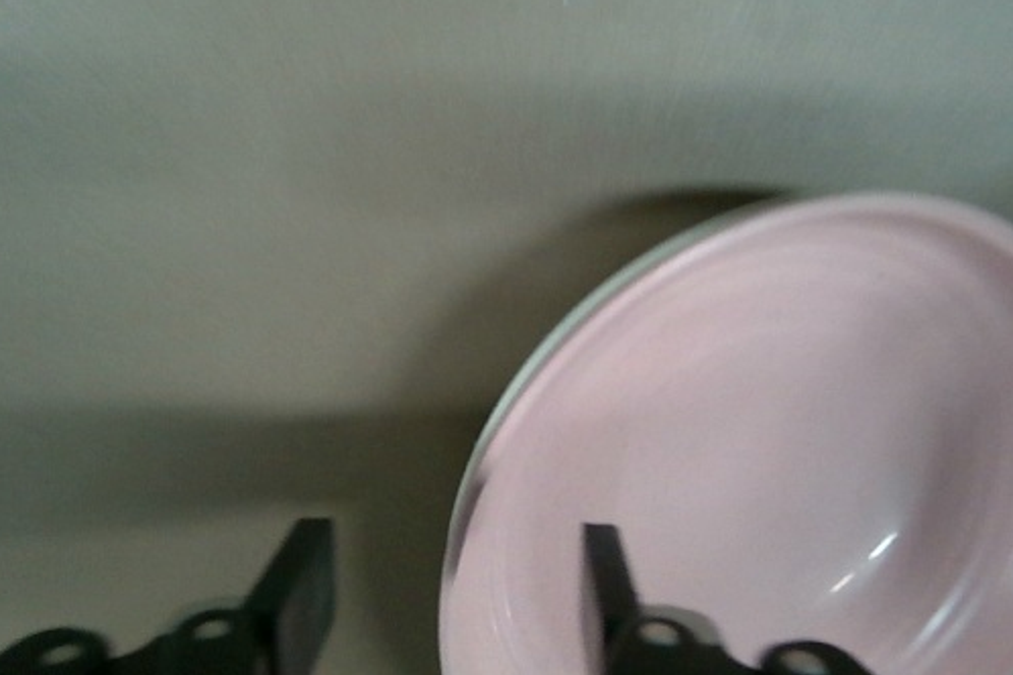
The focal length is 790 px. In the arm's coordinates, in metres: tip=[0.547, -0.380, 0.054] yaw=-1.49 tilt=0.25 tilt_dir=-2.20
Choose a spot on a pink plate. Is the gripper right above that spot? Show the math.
Pink plate: at (804, 448)
Spot straight below the gripper: (429, 477)
Gap right in the picture ≈ 0.101 m
Gap up in the picture ≈ 0.005 m
Picture right, in the arm's axes = (cos(yaw), sin(yaw)) = (cos(-1.49), sin(-1.49)) = (0.081, -0.997)
Picture up, in the arm's axes = (-sin(yaw), cos(yaw)) = (0.997, 0.081)
Move = gap right × picture right + gap up × picture up = 0.101 × (0.081, -0.997) + 0.005 × (0.997, 0.081) = (0.013, -0.100) m
Goal = tip + move = (0.547, -0.380) + (0.013, -0.100) = (0.560, -0.480) m
Distance to move = √(0.013² + (-0.100)²) = 0.101 m
Lined up (within 0.02 m)? 0.101 ≥ 0.02, so no
